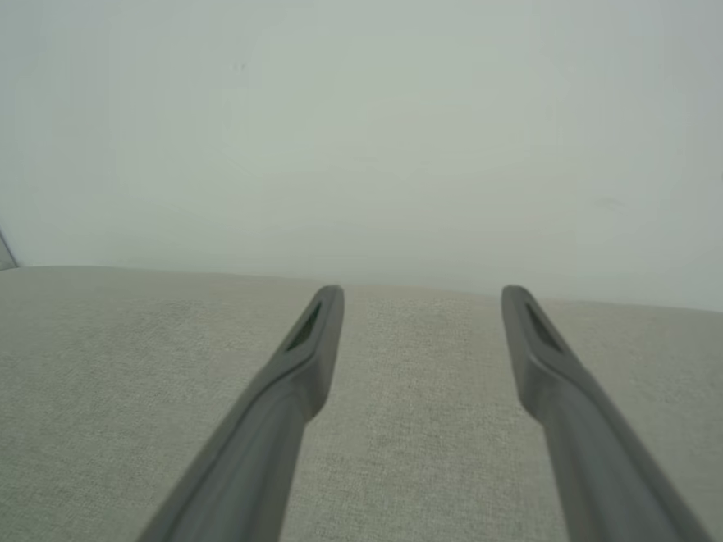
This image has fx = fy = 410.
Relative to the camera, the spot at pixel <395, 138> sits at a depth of 59.0 cm.
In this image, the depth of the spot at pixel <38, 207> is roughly 86.4 cm.
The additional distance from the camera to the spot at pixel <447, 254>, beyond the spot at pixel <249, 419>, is 57.8 cm.
